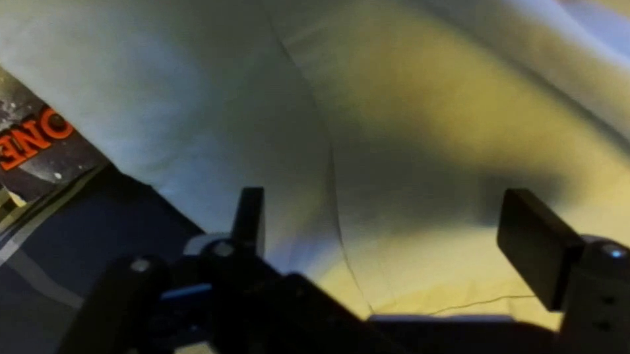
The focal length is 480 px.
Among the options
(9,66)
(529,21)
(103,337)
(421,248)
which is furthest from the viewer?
(421,248)

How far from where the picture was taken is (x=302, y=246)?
212 mm

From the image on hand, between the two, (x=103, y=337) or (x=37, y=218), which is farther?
(x=37, y=218)

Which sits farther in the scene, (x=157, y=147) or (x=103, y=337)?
(x=157, y=147)

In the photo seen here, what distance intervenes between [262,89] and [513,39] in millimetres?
88

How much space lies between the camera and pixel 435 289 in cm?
22.1

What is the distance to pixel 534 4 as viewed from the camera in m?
0.138

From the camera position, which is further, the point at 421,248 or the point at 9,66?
the point at 421,248

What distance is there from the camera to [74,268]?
21.7cm

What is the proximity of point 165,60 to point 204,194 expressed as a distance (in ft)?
0.188

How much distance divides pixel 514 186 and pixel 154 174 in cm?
13.9

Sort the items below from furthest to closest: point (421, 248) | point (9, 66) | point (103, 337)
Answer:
point (421, 248) > point (9, 66) > point (103, 337)

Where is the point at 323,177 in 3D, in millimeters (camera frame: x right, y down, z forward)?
(3, 0, 199)

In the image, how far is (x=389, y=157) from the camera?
18.9cm

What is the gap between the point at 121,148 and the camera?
0.619 feet

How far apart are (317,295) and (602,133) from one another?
0.387 feet

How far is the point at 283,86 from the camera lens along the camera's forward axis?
7.25 inches

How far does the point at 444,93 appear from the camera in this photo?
170 mm

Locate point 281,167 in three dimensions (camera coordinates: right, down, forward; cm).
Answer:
(-1.4, -0.4, 19.7)

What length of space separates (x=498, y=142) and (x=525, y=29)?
43mm

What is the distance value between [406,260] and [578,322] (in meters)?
0.126

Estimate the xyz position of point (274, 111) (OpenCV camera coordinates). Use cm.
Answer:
(-1.6, -2.6, 18.8)

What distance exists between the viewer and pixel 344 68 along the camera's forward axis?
17.5 cm
